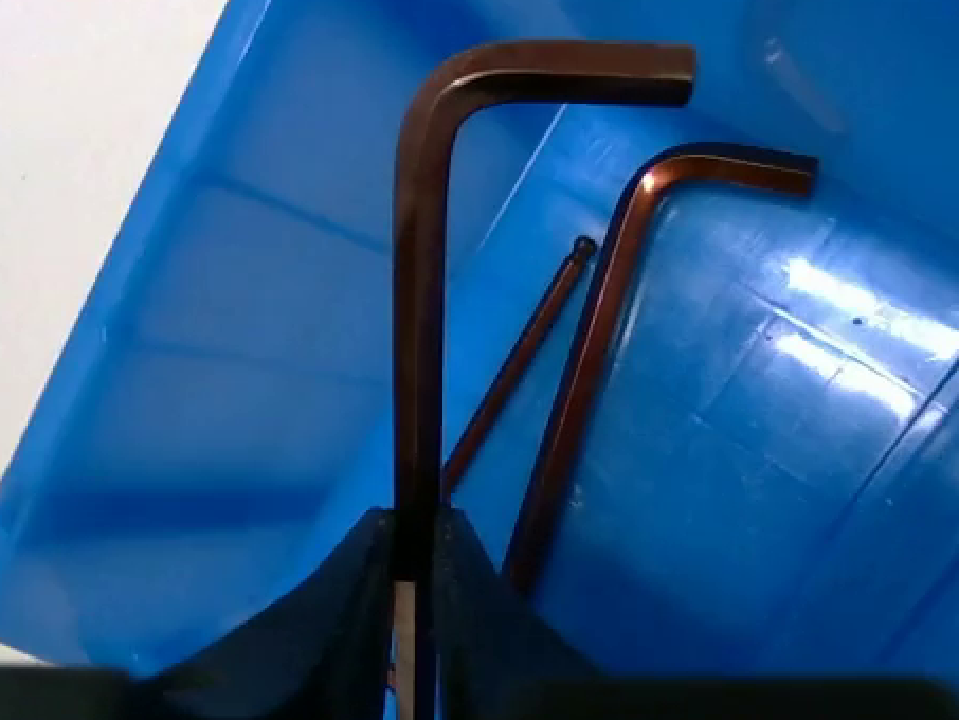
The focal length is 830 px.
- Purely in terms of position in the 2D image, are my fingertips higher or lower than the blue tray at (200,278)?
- The fingertips are lower in the 2D image.
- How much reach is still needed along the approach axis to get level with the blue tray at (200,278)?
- 5.6 cm.
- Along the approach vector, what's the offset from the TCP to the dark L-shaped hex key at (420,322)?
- I'd say 1.3 cm.
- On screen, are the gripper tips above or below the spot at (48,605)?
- In the image, the gripper tips are above the spot at (48,605).
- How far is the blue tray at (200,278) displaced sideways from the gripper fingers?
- Probably 4.8 cm to the left.
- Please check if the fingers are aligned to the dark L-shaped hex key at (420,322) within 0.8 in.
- no
